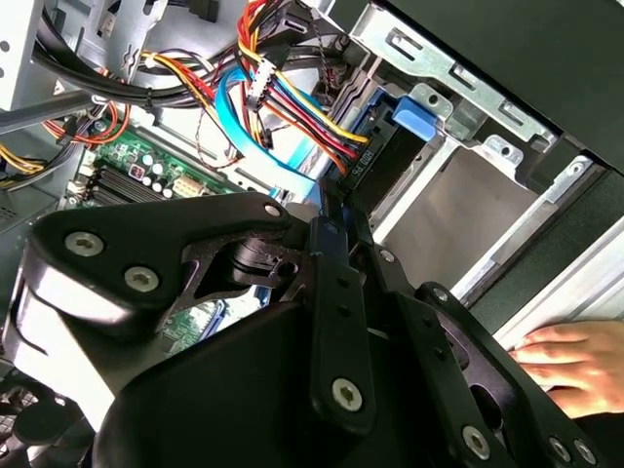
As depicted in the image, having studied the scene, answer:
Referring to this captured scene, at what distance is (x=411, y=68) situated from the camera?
5.11 inches

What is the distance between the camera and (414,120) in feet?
0.467

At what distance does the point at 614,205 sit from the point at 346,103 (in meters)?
0.124

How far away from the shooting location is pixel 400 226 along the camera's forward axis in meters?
0.320

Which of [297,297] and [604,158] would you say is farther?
[604,158]

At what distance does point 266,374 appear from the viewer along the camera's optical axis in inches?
2.78

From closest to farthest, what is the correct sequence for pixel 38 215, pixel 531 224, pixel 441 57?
pixel 441 57 < pixel 531 224 < pixel 38 215

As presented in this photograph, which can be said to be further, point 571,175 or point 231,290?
point 571,175

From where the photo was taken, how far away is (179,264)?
0.078 m

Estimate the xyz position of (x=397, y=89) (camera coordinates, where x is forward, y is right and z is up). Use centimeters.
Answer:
(15.0, 3.4, 5.6)

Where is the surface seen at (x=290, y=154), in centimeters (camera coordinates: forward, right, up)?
(30.4, -1.6, 6.1)

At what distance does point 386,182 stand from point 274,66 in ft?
0.212

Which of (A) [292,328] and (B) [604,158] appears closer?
(A) [292,328]

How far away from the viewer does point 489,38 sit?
0.120 m

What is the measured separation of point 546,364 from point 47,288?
42.4cm

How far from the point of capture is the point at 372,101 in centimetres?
15.7

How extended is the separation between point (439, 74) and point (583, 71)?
4.5 centimetres

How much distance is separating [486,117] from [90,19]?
8.90 inches

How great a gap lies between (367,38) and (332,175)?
56 millimetres

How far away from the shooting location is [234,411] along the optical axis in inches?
2.43

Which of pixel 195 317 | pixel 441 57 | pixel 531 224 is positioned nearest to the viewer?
pixel 441 57

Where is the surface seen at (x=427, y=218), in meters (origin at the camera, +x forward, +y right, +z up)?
(0.282, 0.085, 0.010)

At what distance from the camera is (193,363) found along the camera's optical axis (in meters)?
0.066
